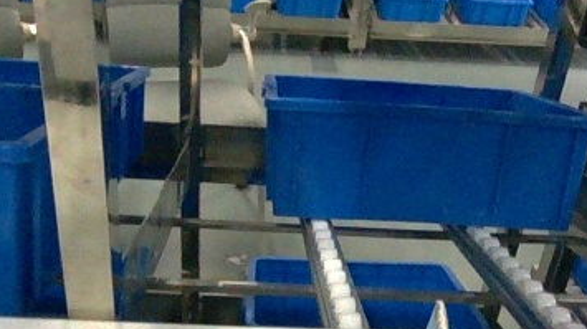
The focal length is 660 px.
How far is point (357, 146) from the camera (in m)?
0.897
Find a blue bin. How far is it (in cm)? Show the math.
Position in the image: (386, 151)
Edge pixels: (267, 145), (584, 160)
Size in the image = √((584 - 267)² + (160 - 145)²) = 317 px
Actual size ≈ 44.4 cm
Distance = focal length · actual size / size in the image = 660 · 44.4 / 317 = 92.4 cm
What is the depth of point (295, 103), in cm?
85.9
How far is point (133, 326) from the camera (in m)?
0.513
